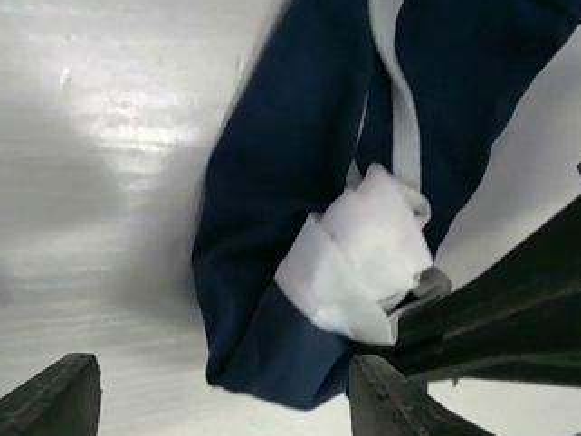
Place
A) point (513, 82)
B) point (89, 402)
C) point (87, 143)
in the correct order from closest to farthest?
point (89, 402), point (87, 143), point (513, 82)

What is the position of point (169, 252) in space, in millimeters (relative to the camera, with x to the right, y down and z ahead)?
(-32, 9, 183)

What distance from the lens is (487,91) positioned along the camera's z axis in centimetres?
22.5

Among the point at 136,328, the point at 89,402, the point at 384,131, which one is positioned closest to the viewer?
the point at 89,402

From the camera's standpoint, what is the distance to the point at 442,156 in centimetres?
22.4

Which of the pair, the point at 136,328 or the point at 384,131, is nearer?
the point at 136,328

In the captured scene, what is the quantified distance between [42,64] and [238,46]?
48 mm

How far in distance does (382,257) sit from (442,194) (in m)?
0.05

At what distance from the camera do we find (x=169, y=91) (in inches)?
6.55

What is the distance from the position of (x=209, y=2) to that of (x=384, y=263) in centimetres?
7.8

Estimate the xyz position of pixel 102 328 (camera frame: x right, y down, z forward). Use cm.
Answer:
(-4.9, 2.8, 17.8)

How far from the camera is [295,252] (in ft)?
0.61

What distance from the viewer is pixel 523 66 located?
22.9 cm

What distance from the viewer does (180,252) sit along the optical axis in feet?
0.61

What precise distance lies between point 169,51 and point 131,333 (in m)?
0.07

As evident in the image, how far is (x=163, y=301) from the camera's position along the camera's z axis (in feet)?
0.61

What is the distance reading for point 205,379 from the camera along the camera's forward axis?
19.1 centimetres

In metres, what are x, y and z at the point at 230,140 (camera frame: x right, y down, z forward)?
(-0.015, -0.019, 0.181)

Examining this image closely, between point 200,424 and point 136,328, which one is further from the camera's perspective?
point 200,424

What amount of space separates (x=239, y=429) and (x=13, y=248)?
105mm

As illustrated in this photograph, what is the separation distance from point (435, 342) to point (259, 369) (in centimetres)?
5.2

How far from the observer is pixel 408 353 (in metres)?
0.21

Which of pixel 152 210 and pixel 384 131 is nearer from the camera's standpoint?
pixel 152 210
